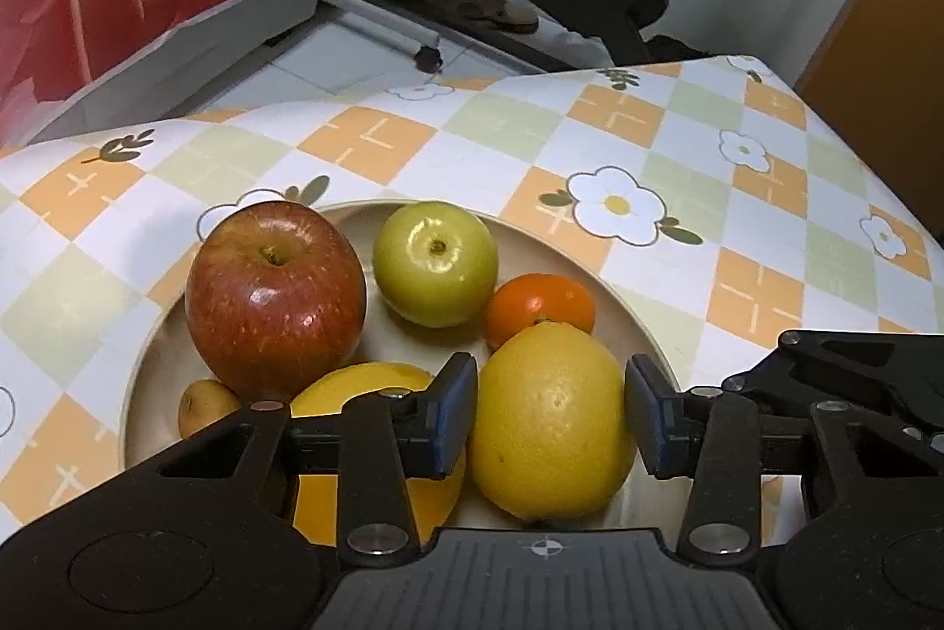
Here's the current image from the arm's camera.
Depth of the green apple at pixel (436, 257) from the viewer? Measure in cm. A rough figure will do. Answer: 20
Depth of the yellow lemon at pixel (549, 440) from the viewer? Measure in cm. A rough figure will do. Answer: 14
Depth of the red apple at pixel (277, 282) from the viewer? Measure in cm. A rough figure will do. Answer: 16
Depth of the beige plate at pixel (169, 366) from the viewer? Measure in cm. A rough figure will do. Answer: 17
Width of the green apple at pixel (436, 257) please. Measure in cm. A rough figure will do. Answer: 5
